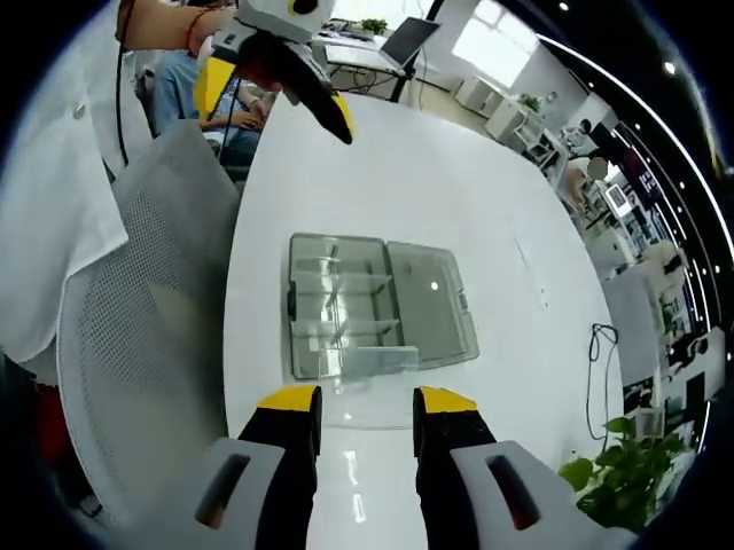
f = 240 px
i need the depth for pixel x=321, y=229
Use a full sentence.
In camera coordinates, pixel x=321, y=229 has a depth of 33.6 cm.

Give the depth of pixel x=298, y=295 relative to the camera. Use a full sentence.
The distance between the lens and pixel x=298, y=295 is 28.3 cm.

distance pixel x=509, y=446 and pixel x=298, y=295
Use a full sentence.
Going straight from pixel x=509, y=446 to pixel x=298, y=295 covers 26.6 cm.

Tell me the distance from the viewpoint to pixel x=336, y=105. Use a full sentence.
Pixel x=336, y=105 appears at a camera distance of 16.9 cm.

